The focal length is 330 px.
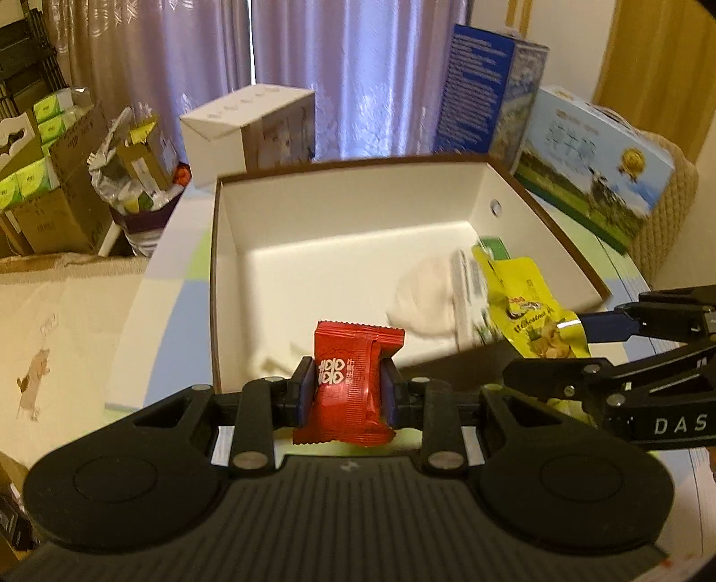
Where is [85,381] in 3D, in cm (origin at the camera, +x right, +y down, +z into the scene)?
(-56.9, 21.0, 53.0)

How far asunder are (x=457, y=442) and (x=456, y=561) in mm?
33

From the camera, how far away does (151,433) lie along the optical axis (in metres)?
0.061

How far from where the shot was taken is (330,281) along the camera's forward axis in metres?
0.388

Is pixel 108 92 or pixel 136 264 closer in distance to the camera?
pixel 136 264

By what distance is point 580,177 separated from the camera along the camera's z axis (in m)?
0.461

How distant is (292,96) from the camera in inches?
17.83

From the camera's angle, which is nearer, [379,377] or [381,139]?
[379,377]

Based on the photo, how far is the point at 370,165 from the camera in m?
0.361

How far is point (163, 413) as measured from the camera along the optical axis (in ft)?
0.254

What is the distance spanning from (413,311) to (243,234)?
8.60 inches

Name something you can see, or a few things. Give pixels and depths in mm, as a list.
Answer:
- pale rounded mass (423, 300): 336 mm
- white carton (251, 130): 392 mm
- pasture-printed box (595, 166): 427 mm
- pale table (148, 314): 342 mm
- open white box (349, 211): 404 mm

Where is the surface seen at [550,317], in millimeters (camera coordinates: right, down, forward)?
(112, 18, 161)

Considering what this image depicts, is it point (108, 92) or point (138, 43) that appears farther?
point (108, 92)

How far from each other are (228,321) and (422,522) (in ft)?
0.813

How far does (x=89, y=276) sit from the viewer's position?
0.719 meters

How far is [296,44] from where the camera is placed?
105.4 cm

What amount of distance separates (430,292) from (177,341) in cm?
27.5
